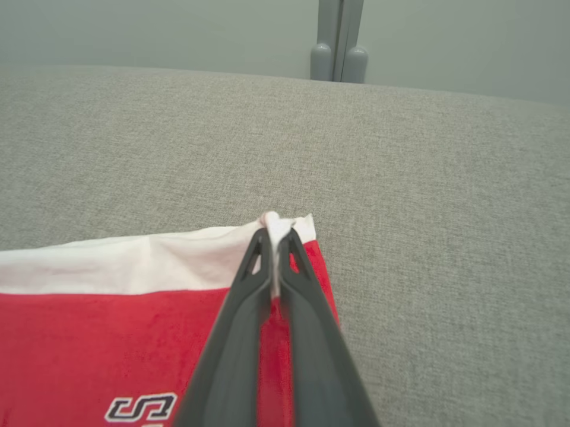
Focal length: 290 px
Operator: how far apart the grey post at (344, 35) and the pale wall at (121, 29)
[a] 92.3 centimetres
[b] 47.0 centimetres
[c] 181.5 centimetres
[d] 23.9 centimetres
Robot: [b]
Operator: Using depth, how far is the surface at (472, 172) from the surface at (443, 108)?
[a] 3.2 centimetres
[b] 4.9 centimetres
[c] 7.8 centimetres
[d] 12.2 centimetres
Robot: [c]
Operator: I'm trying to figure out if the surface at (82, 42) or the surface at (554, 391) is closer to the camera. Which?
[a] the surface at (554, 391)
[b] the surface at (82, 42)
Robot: [a]
